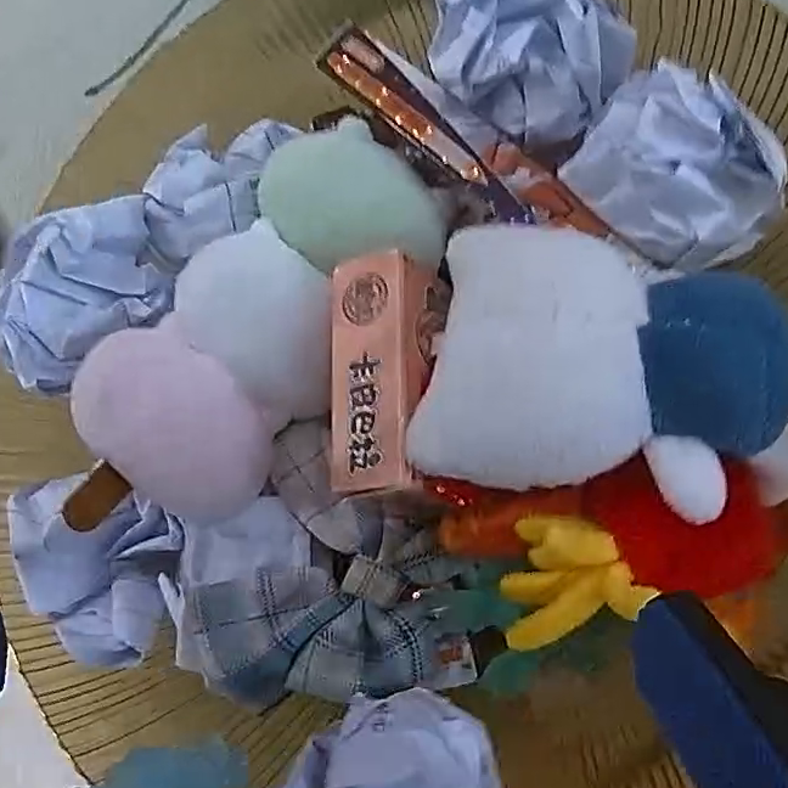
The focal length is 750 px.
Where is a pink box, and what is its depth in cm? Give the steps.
Position in the image: (375, 372)
Endpoints: (372, 493), (385, 251)
Span in the image = √((385 − 372)² + (493 − 251)²) = 242 px
Real span ≈ 5.6 cm
Distance from the camera = focal length × real span ÷ span in the image = 750 × 5.6 ÷ 242 = 17.4 cm
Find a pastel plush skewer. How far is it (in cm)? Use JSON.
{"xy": [235, 348], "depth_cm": 18.8}
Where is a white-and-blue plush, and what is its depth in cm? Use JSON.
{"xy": [612, 360], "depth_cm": 13.2}
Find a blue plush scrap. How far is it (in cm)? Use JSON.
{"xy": [162, 780], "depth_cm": 17.9}
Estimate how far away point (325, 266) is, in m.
0.19
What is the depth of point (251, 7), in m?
0.22
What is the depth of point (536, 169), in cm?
17.9
